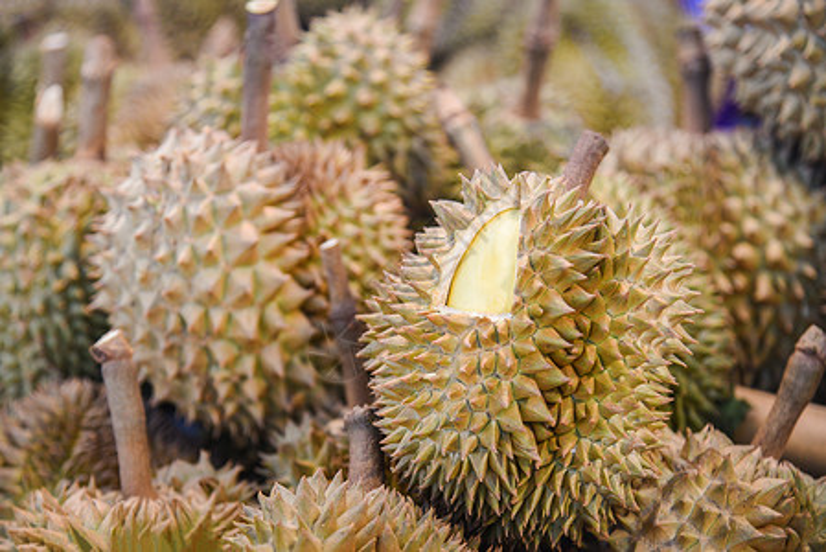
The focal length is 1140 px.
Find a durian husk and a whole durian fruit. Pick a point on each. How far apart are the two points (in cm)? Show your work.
Durian husk: at (528, 363), depth ≈ 64.5 cm
Whole durian fruit: at (212, 282), depth ≈ 79.6 cm
Gap across the image ≈ 21.0 cm
Depth gap = 79.6 − 64.5 = 15.1 cm
Straight-line distance = √(gap across the image² + depth gap²) = √(21.0² + 15.1²) = 25.9 cm
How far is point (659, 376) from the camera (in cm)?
67.7
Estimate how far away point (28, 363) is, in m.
0.962
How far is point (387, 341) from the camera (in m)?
0.674
